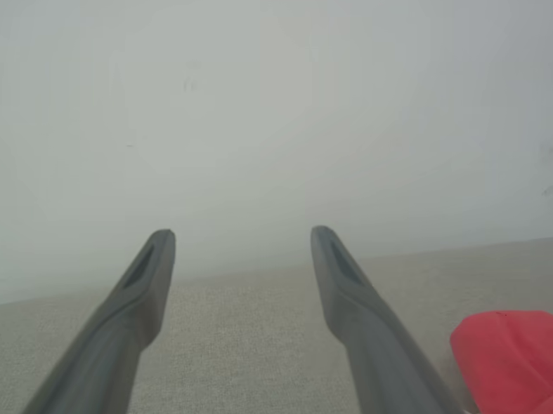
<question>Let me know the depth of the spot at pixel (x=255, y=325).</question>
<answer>37.1 cm</answer>
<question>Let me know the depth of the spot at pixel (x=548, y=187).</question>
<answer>75.8 cm</answer>
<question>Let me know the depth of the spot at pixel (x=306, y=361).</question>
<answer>32.1 cm</answer>
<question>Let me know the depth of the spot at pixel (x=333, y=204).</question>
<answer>66.3 cm</answer>
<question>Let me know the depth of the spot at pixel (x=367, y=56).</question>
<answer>57.9 cm</answer>
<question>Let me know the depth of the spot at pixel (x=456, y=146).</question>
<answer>67.4 cm</answer>
